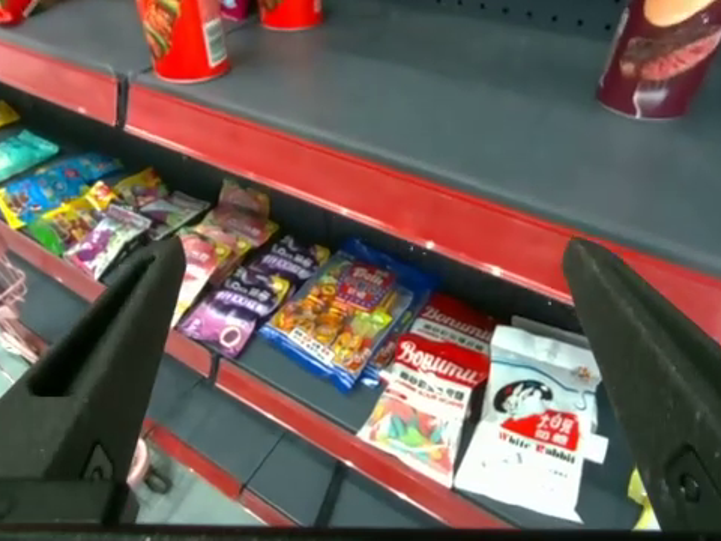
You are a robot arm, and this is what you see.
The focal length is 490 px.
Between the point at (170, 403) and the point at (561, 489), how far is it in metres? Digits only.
0.858
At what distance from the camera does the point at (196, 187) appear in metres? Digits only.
1.021
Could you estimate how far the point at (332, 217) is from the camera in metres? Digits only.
0.864
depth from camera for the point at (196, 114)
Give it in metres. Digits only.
0.385
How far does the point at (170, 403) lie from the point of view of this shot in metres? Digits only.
1.118
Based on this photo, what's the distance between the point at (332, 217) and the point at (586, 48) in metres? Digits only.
0.474
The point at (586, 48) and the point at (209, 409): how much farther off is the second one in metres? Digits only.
0.614
